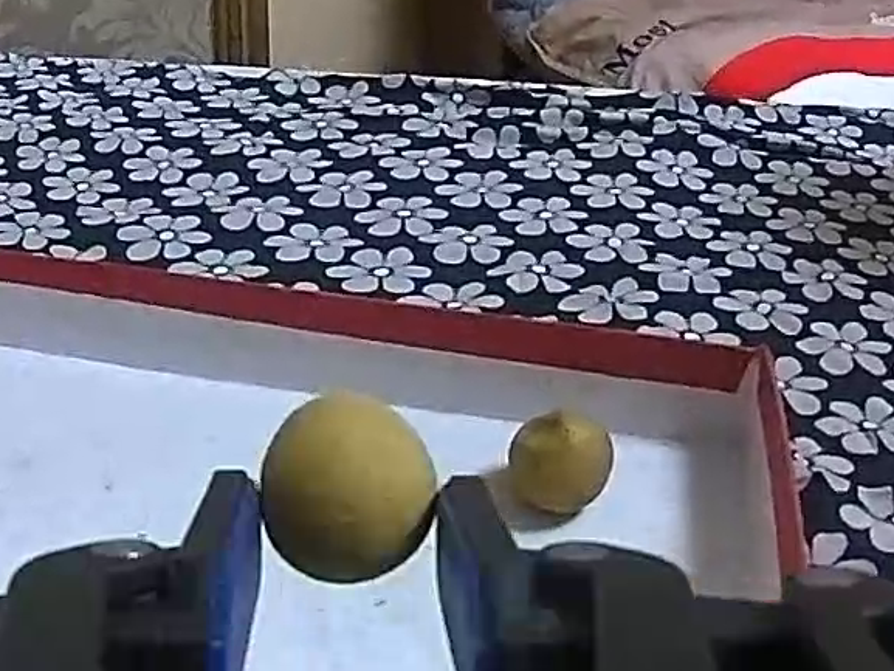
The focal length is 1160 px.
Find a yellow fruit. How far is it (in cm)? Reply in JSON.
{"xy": [349, 484], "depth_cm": 13.2}
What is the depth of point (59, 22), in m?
1.11
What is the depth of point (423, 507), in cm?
13.4
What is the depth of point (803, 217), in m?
0.51
